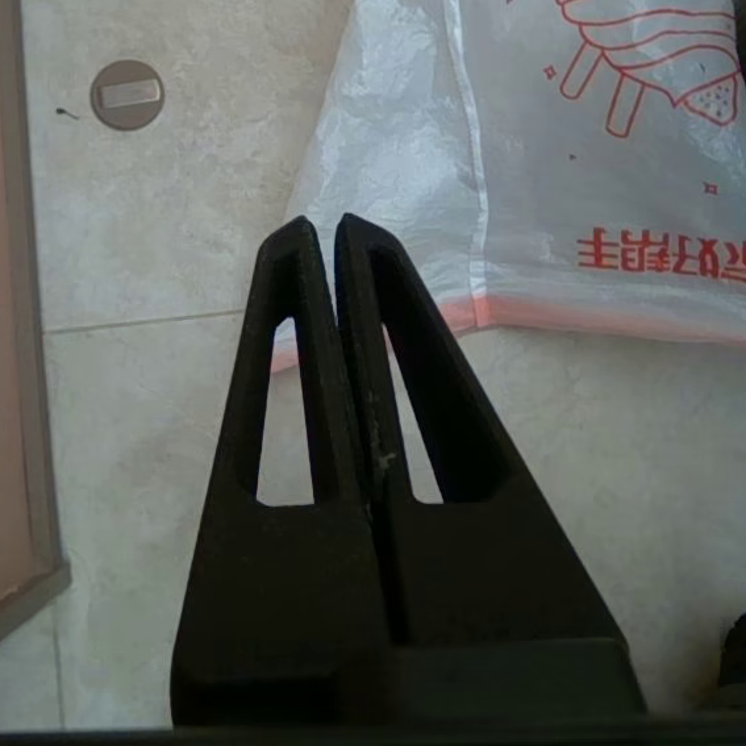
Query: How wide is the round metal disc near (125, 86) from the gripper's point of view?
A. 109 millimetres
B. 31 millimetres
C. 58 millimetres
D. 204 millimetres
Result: C.
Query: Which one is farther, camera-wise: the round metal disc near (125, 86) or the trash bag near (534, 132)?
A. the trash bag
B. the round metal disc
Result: B.
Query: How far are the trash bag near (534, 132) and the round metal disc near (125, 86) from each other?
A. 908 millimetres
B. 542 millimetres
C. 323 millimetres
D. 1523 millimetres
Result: C.
